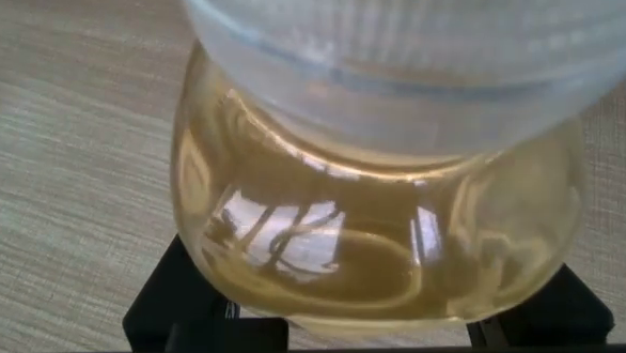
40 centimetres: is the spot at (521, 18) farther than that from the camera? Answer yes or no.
No
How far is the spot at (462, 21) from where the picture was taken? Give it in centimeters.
21.5
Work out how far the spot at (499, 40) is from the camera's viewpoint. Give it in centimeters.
21.1
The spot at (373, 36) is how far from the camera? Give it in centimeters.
21.9
